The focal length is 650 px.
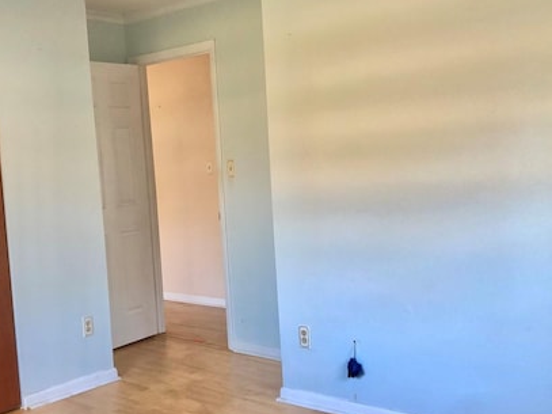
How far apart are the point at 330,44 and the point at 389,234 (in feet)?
3.17

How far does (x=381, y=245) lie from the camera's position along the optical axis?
3.17 m

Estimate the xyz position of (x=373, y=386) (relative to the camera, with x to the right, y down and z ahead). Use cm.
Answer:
(48, 89, 327)

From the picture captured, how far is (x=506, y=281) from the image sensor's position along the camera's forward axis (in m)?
2.84

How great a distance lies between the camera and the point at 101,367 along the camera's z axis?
13.0 feet

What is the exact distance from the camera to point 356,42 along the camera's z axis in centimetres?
315

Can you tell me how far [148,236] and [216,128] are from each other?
3.56ft

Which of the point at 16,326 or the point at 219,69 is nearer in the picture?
the point at 16,326

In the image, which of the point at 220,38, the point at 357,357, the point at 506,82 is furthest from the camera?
the point at 220,38

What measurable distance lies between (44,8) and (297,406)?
2.64m

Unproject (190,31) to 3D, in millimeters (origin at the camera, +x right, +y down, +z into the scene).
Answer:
(-602, -1226, 4567)

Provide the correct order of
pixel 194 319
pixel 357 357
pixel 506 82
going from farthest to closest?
1. pixel 194 319
2. pixel 357 357
3. pixel 506 82

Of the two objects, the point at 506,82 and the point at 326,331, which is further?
the point at 326,331

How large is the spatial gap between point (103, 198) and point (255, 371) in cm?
167

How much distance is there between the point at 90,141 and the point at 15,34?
0.75 meters

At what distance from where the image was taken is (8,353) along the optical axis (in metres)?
3.49

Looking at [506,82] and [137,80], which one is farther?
[137,80]

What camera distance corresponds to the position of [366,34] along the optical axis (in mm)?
3117

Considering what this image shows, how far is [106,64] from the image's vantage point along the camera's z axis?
464cm

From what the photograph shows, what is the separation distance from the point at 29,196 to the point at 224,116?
1.48 meters

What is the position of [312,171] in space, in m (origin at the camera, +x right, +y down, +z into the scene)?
(0.18, -0.18, 3.36)

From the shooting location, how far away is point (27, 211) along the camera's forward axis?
11.7 ft

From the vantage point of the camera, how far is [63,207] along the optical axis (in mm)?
3745
